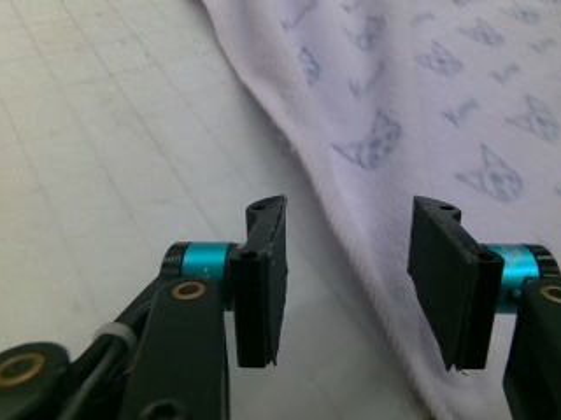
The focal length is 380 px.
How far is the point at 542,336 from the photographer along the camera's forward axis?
59 mm

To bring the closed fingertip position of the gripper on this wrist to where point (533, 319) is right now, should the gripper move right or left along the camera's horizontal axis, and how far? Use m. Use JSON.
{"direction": "right", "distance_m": 0.024}

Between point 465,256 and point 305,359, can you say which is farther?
point 305,359

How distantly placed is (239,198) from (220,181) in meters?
0.01

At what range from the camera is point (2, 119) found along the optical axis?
14.6 cm

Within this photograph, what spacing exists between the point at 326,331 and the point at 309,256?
0.083ft

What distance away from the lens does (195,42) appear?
0.618 feet

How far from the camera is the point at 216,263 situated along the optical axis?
0.248 feet

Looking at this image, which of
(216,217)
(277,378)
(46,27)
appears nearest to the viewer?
(277,378)

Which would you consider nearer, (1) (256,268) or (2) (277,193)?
(1) (256,268)

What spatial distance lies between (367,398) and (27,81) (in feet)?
0.56

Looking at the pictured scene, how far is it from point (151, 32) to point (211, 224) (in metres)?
0.12

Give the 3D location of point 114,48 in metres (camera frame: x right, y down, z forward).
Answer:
(-0.074, -0.073, 0.178)

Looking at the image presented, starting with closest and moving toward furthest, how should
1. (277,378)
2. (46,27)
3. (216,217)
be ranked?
(277,378) → (216,217) → (46,27)

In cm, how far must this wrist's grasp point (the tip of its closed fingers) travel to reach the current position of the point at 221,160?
6.0

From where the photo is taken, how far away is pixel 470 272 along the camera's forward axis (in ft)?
0.23

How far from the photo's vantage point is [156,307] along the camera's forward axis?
0.209 feet

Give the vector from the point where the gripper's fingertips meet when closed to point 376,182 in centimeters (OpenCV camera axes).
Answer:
(1.6, -1.8, 2.6)

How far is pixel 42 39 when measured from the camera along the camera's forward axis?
176mm

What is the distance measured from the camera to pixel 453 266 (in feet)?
0.25

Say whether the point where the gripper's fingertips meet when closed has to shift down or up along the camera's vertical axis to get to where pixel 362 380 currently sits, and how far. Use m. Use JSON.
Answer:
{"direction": "down", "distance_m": 0.041}

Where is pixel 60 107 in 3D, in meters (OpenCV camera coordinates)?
(-0.084, -0.039, 0.153)

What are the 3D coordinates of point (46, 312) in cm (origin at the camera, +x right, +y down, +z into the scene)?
(-6.3, 2.8, 10.8)

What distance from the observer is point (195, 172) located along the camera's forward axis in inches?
5.58

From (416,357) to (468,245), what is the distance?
0.112 ft

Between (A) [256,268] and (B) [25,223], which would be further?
(B) [25,223]

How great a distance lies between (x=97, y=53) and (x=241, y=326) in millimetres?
156
